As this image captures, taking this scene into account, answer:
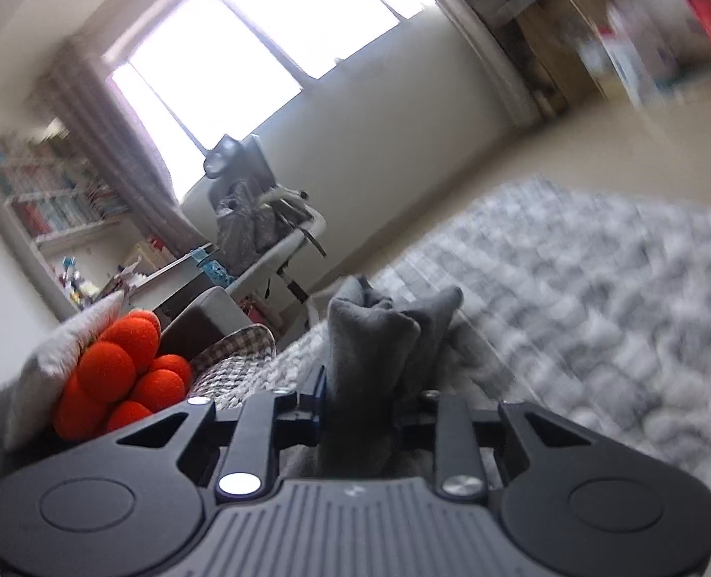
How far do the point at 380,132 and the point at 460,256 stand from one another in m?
2.105

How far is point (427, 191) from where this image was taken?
2322 mm

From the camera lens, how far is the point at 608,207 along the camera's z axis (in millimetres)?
227

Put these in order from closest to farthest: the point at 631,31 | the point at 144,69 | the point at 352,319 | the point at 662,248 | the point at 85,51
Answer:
the point at 352,319 → the point at 662,248 → the point at 631,31 → the point at 85,51 → the point at 144,69

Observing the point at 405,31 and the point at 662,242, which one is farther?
the point at 405,31

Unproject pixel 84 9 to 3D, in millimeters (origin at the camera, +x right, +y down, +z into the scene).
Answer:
(-1792, -1847, 1506)

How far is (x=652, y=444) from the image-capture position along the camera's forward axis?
8.9cm

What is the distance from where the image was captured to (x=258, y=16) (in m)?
1.978

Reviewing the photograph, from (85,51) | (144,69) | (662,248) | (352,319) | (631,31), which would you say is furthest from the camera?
(144,69)

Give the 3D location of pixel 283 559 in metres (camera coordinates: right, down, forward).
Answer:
(-0.010, 0.037, 0.042)

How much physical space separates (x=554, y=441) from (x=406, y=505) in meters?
0.041

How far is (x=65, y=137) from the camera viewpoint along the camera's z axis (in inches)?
72.15

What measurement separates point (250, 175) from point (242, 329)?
45.02 inches

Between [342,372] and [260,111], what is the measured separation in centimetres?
242.2

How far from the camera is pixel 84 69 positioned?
1.700 meters

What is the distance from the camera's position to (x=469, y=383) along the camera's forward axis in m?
0.185

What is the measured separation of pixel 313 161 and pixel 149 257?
3.745 ft

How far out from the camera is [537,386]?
0.150 m

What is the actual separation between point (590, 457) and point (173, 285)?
5.905 ft

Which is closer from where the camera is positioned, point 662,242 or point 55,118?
point 662,242

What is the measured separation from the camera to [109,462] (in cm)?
5.6

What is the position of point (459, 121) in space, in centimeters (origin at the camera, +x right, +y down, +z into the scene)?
(65.6, -104.9, 218.9)

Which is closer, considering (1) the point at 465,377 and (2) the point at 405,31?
(1) the point at 465,377
